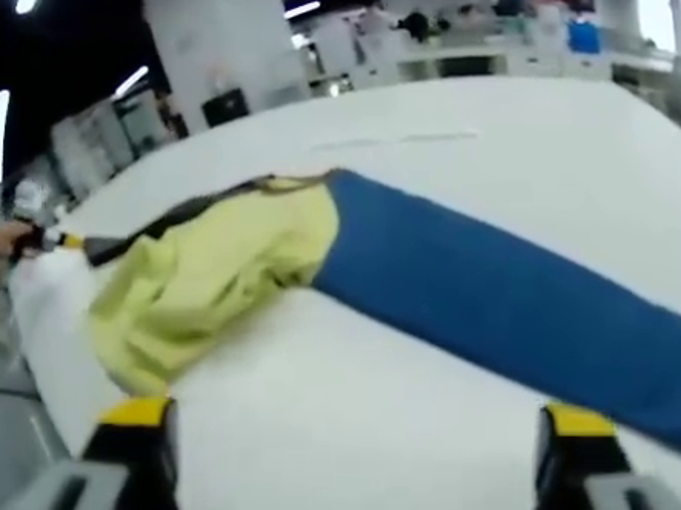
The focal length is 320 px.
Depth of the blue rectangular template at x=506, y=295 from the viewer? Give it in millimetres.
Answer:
About 192 mm.
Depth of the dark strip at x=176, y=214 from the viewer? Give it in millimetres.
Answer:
About 458 mm.
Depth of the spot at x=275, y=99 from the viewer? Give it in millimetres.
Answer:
About 2731 mm.
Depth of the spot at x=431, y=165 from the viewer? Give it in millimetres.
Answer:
About 383 mm.
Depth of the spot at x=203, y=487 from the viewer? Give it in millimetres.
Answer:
About 136 mm.
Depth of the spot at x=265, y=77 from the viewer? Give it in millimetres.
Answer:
About 2679 mm.
